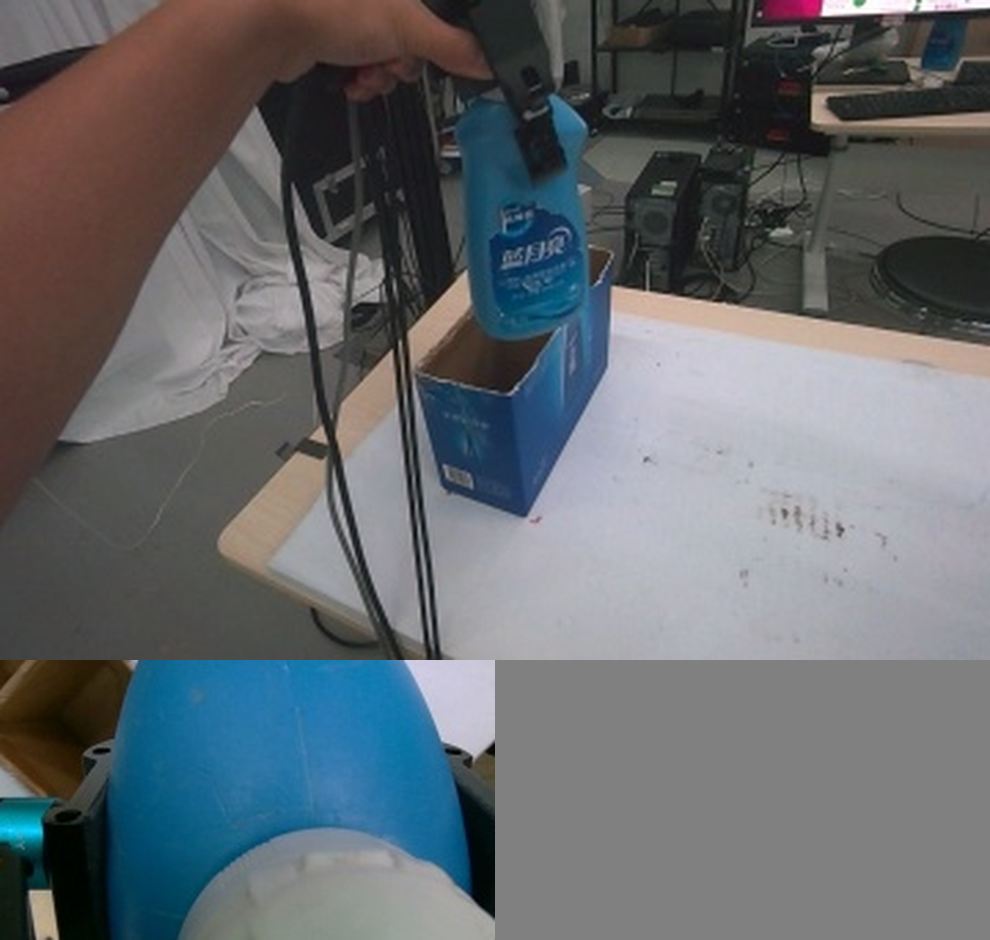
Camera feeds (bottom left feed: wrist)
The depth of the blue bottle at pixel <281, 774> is 0.077 meters.
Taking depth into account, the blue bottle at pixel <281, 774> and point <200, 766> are 0.013 meters apart.
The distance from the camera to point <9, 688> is 0.274 meters.
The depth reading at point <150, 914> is 0.080 meters.
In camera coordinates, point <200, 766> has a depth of 0.079 meters.
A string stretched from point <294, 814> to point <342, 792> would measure 0.009 meters.
